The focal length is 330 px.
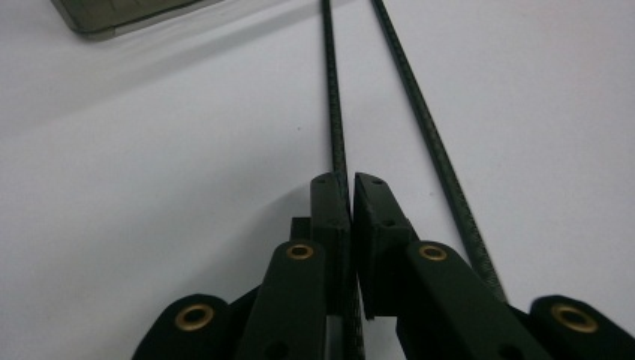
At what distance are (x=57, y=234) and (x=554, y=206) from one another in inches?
7.12

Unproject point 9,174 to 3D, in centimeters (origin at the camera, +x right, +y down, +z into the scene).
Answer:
(-10.6, -0.2, 11.1)

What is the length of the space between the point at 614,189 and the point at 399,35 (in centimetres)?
11.7

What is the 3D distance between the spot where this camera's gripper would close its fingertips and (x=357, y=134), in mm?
34

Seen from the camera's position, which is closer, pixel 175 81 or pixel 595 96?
pixel 175 81

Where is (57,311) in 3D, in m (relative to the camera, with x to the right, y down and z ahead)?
(-0.077, 0.039, 0.095)

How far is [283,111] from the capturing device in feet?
0.44

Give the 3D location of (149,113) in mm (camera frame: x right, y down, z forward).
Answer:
(-67, -26, 128)

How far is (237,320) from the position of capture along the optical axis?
58 mm

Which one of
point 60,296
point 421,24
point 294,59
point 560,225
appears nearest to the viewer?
point 60,296

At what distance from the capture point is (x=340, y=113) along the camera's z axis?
5.40 inches

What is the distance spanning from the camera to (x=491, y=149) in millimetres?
138

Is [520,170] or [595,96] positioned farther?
[595,96]

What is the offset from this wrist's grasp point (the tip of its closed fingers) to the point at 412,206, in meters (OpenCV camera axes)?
(0.026, 0.002, 0.009)

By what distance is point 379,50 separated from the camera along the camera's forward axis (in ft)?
0.52

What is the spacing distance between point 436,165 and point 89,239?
0.418ft

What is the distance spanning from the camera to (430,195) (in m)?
0.12

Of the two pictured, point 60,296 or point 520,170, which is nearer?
point 60,296

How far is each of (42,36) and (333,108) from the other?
0.419 feet

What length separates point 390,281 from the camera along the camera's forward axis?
0.251ft

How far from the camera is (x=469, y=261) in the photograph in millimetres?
116

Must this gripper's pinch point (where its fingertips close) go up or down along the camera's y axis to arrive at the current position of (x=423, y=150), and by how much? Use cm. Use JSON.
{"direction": "up", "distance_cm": 2.0}

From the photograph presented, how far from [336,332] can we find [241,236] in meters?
0.04

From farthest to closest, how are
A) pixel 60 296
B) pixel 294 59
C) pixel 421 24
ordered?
pixel 421 24, pixel 294 59, pixel 60 296

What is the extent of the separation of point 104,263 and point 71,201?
2.6cm

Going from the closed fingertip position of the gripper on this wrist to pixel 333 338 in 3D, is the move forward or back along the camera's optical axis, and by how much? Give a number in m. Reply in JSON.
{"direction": "back", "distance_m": 0.030}

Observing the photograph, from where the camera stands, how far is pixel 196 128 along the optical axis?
12.7 centimetres
